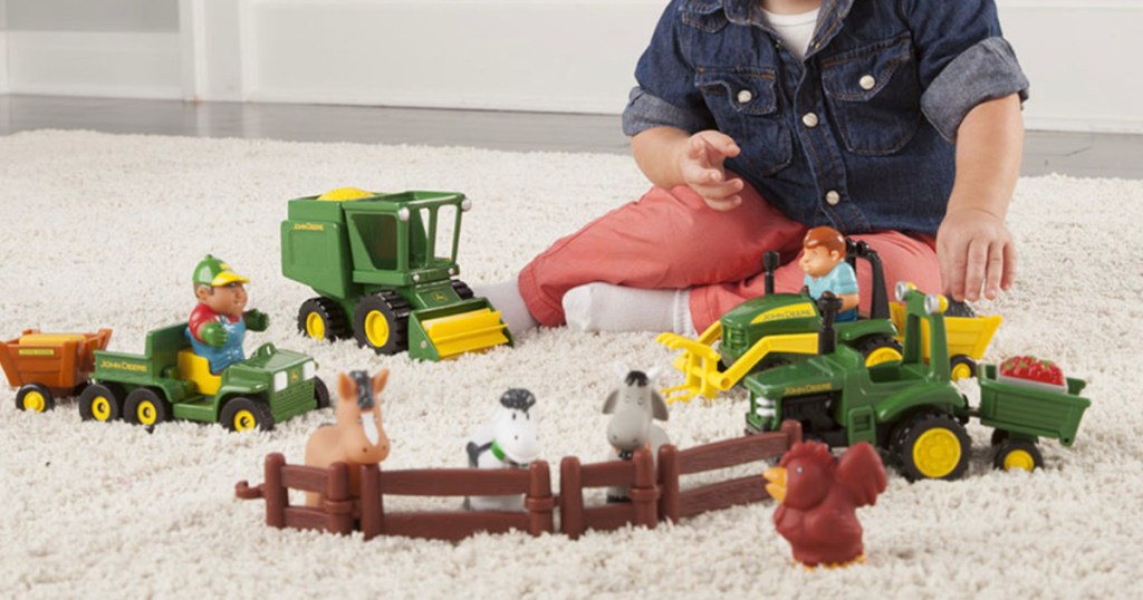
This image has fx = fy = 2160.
Measured along its longest side, the farmer figure in green cap seen at (221, 315) is about 0.07 m.
The longest side of the fence rail seen at (531, 485) is approximately 0.28 m.
A gripper closing on the farmer figure in green cap seen at (221, 315) needs an opening of about 0.05 m.
The distance from the camera to the yellow plastic part seen at (710, 357) comes out to 1.31 m.
